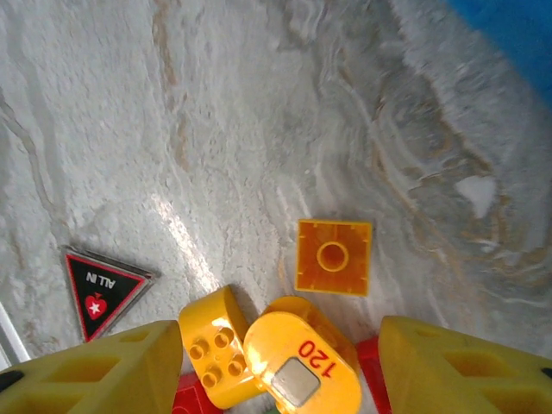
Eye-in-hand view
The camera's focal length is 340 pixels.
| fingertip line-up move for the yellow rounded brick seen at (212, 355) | left by 36 mm and down by 78 mm |
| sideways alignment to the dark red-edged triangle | left by 112 mm |
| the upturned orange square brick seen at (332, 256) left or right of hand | right |
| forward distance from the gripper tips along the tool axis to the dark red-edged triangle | 99 mm |
